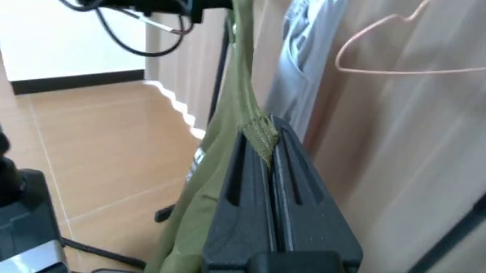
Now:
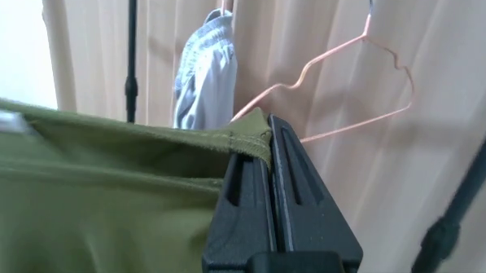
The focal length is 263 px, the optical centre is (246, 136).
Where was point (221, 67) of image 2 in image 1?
[334, 0]
